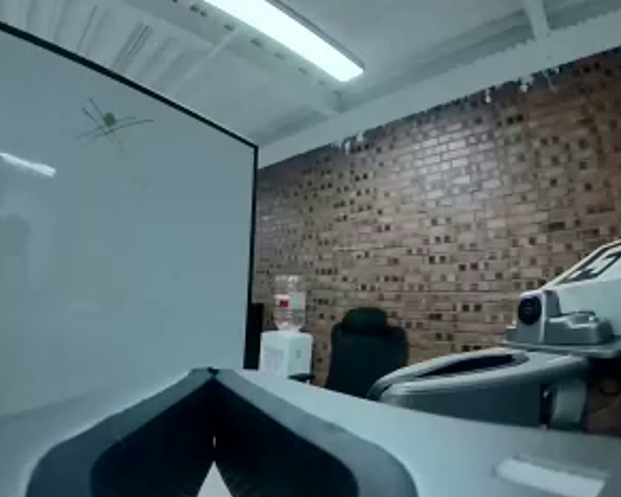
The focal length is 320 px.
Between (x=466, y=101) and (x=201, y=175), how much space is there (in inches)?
80.12

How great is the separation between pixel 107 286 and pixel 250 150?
0.707 m

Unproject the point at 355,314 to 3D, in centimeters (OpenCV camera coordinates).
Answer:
(32.1, 46.4, 233.8)

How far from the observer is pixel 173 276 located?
2.648 feet

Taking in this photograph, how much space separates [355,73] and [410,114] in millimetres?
681

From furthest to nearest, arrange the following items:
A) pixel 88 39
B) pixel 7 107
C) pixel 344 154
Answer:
pixel 344 154, pixel 88 39, pixel 7 107

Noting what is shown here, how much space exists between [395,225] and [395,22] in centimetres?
140.3

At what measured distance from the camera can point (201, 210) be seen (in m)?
0.904

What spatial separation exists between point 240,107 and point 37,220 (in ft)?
9.081

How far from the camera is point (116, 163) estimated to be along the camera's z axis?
65.7 centimetres

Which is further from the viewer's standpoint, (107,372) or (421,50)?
(421,50)

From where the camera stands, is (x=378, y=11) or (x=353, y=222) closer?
(x=378, y=11)

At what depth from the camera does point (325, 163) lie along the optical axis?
2867 mm

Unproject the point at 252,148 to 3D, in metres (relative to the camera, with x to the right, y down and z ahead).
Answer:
(-0.200, -0.368, 1.133)

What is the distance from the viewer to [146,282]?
0.731m

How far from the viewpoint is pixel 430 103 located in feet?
7.531

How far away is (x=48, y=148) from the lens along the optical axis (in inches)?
19.96

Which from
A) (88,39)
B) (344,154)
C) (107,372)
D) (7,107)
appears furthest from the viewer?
(344,154)

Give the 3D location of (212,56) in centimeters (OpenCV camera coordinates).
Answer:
(-62.4, -134.9, 194.5)

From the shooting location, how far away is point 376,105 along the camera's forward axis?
2.583 metres

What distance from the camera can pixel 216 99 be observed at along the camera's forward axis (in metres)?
2.729

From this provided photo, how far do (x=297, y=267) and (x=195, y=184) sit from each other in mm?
2087

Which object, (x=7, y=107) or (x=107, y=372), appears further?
(x=107, y=372)
